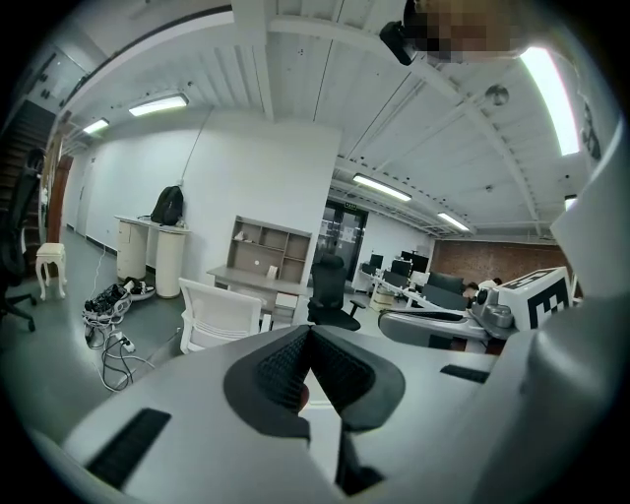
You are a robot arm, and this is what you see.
(1) How far does the camera sit from the white chair at pixel (221,318)? Round it.
Solution: 0.7 m
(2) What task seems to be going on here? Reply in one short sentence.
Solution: No clear task is under way; the gripper is just pointed out at a room with its jaws near each other.
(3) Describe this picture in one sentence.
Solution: A wide fisheye view over a gripper shows an office with chairs, desks, monitors, a backpack on a stand and a heap of cables on the floor.
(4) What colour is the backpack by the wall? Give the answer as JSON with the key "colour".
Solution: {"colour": "black"}
(5) Has the spot at pixel (268,226) got more than 3 m of space between it and the camera? Write 1 for yes and 0 for no.
Solution: 0
(6) What distance is the spot at pixel (378,283) from the camera at? Round it.
Solution: 3.5 m
